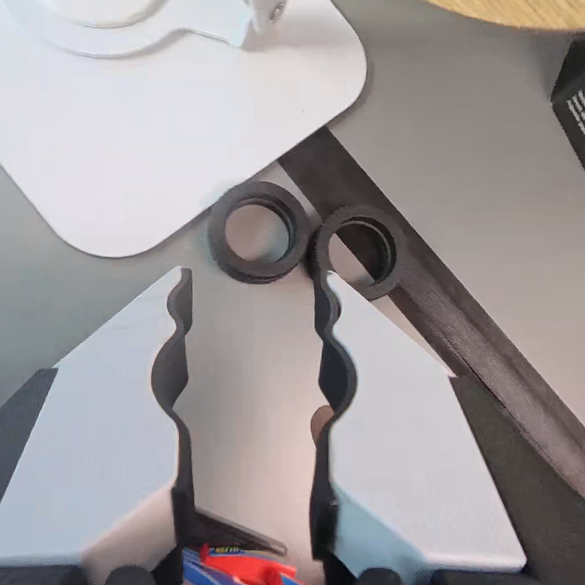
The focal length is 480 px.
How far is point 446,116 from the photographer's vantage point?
0.826 ft

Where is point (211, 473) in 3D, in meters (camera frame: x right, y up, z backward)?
(-0.034, -0.074, -0.190)

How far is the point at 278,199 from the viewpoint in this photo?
20.6cm

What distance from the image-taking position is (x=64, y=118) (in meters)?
0.200

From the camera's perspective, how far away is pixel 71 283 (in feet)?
0.625

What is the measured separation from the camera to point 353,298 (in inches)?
4.69

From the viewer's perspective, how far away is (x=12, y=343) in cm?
18.0

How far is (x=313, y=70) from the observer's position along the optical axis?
23.3 cm

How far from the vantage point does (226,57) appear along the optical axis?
22.3 centimetres

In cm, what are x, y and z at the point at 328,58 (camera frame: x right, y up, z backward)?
(1.5, 10.9, -23.6)

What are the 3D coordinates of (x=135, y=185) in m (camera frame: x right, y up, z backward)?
(-0.068, 0.045, -0.202)

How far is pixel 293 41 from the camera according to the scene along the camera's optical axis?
233 millimetres
